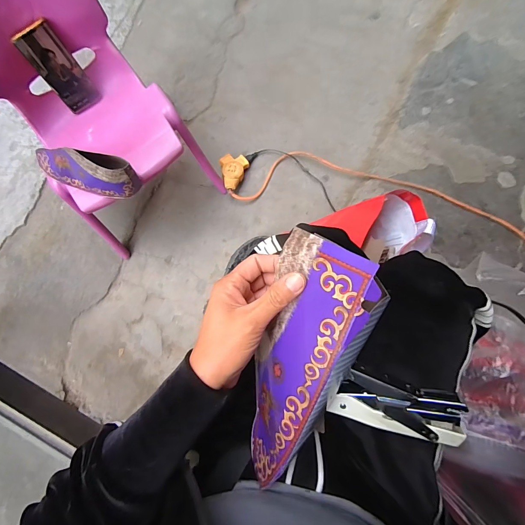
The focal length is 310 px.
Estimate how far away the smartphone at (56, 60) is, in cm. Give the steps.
Edges: (26, 27), (88, 108)
True span across the view ≈ 20.4 cm
Span in pixels = √((88 − 26)² + (108 − 27)²) = 102 px
Distance from the camera = focal length × true span ÷ span in pixels = 310 × 20.4 ÷ 102 = 62.0 cm
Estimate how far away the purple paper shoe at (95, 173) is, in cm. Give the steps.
Edges: (37, 160), (141, 183)
True span across the view ≈ 20.7 cm
Span in pixels = √((141 − 37)² + (183 − 160)²) = 107 px
Distance from the camera = focal length × true span ÷ span in pixels = 310 × 20.7 ÷ 107 = 60.0 cm
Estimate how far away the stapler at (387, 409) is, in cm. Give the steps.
Edges: (328, 400), (466, 434)
True span across the view ≈ 14.2 cm
Span in pixels = √((466 − 328)² + (434 − 400)²) = 142 px
Distance from the camera = focal length × true span ÷ span in pixels = 310 × 14.2 ÷ 142 = 31.0 cm
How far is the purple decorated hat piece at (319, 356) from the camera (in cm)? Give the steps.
Edges: (369, 260), (258, 482)
True span across the view ≈ 22.6 cm
Span in pixels = √((369 − 258)² + (482 − 260)²) = 248 px
Distance from the camera = focal length × true span ÷ span in pixels = 310 × 22.6 ÷ 248 = 28.2 cm
